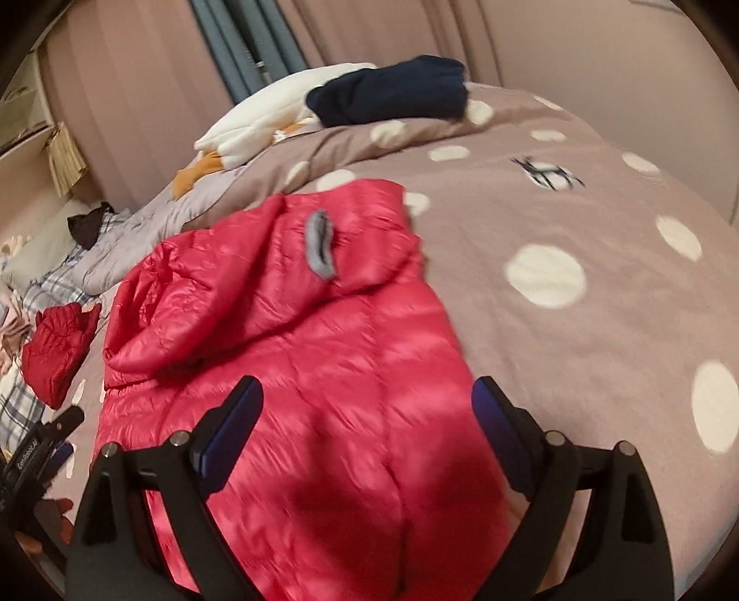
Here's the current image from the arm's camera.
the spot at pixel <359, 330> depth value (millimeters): 184
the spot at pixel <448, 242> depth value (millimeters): 255
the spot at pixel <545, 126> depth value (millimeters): 382
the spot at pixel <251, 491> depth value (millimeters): 121
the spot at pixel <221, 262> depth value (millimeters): 218
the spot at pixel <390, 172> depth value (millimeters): 405
